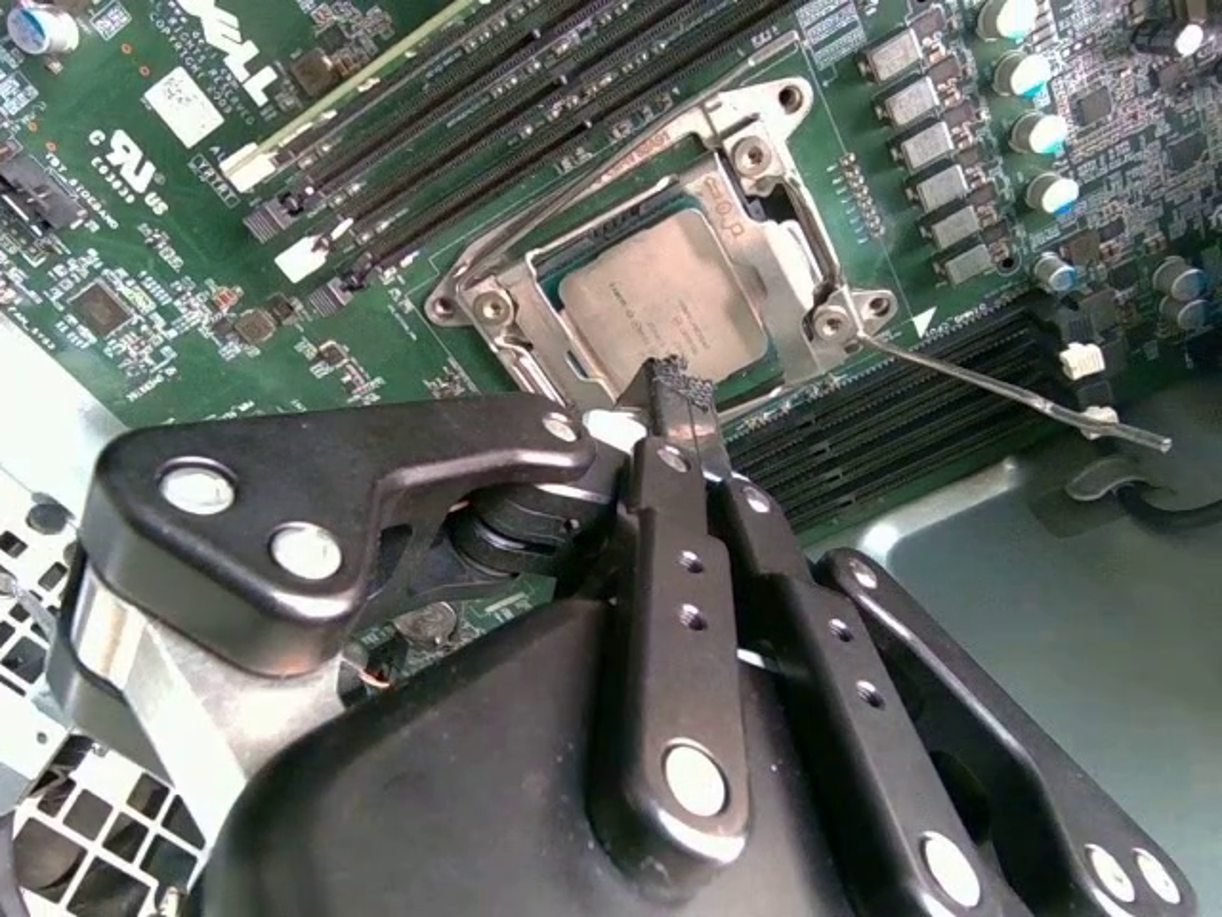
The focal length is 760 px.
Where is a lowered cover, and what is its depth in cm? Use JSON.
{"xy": [793, 245], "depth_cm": 16.6}
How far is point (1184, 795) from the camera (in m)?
0.14
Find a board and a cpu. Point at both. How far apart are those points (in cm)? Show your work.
Board: at (153, 249), depth ≈ 18.0 cm
Cpu: at (640, 306), depth ≈ 18.1 cm
Gap across the image ≈ 11.8 cm
Depth gap = 18.1 - 18.0 = 0.1 cm
Distance = √(gap across the image² + depth gap²) = √(11.8² + 0.1²) = 11.8 cm
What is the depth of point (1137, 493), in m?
0.19
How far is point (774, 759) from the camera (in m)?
0.08
